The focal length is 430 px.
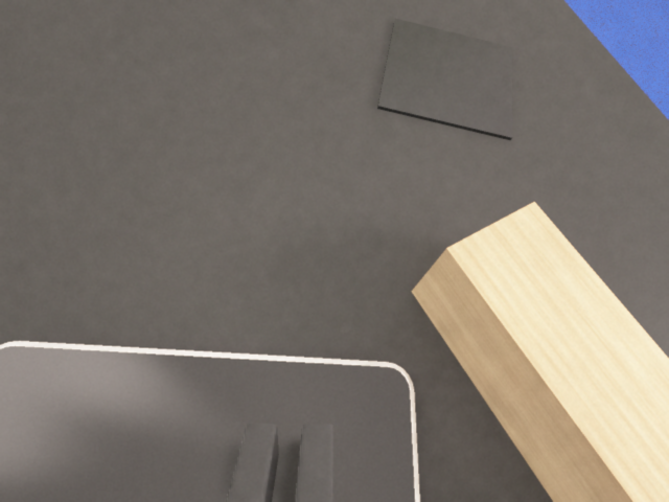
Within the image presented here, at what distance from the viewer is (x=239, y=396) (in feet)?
0.472

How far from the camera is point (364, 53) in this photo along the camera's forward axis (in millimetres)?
238

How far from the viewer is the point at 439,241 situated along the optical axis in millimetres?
191

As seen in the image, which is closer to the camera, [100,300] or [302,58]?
[100,300]

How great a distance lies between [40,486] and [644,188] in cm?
28.4

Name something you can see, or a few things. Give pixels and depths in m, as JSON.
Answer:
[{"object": "block", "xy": [555, 360], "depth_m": 0.129}, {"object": "phone", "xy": [193, 423], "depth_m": 0.139}]

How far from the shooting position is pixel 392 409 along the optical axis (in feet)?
0.487

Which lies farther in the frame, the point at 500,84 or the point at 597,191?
the point at 500,84

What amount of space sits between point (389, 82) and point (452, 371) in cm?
15.1

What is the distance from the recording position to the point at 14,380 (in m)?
0.138

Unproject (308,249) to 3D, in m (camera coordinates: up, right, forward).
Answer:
(0.001, -0.011, 0.181)

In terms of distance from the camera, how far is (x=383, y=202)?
0.196 m

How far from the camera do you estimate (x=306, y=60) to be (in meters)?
0.230

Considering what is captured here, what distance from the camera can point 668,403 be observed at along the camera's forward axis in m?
0.128

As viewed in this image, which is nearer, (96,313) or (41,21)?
(96,313)

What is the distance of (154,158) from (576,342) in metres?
0.181

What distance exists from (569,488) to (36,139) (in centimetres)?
24.7

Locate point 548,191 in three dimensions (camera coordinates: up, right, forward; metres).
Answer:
(0.029, 0.106, 0.211)
